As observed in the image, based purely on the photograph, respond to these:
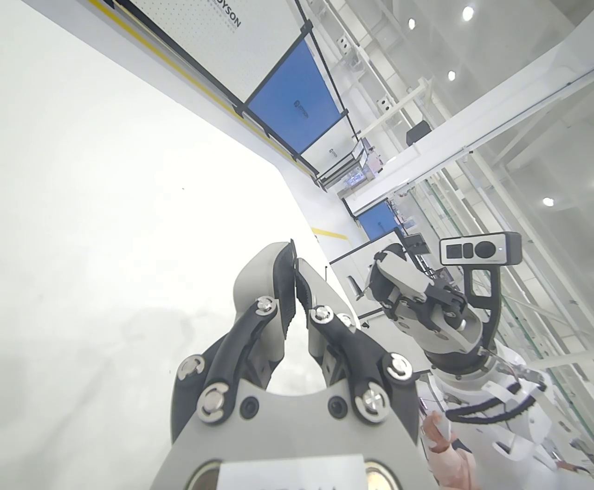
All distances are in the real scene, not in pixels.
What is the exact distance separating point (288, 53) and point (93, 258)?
2.48 m

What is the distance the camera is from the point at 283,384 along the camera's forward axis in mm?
273

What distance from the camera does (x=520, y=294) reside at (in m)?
3.83

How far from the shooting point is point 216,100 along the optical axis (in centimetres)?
198.9

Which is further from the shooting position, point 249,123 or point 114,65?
point 249,123

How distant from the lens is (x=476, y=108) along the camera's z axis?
8.761ft

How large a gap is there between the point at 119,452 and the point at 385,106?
5698 millimetres

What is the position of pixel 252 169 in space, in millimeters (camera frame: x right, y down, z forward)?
(-102, -223, 519)

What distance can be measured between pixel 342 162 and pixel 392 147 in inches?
66.39

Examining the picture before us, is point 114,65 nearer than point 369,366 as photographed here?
No

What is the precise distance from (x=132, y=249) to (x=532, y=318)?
5.86 m

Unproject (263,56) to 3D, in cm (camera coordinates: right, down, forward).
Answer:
(-26.7, -179.0, 183.1)

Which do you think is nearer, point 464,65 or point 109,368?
point 109,368

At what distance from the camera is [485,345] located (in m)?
0.20

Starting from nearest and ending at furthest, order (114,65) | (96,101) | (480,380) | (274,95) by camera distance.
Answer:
(480,380)
(96,101)
(114,65)
(274,95)

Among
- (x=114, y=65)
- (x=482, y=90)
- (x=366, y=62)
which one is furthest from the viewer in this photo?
(x=366, y=62)

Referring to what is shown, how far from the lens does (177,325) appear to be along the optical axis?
204 mm

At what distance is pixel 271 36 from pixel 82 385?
248.6 centimetres

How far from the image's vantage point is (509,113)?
8.111 feet

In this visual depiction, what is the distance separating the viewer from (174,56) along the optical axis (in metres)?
1.71

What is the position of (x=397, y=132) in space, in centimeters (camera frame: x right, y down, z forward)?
(216.6, -265.2, 437.4)

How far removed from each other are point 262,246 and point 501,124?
382.3 cm

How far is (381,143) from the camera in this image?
4476 millimetres
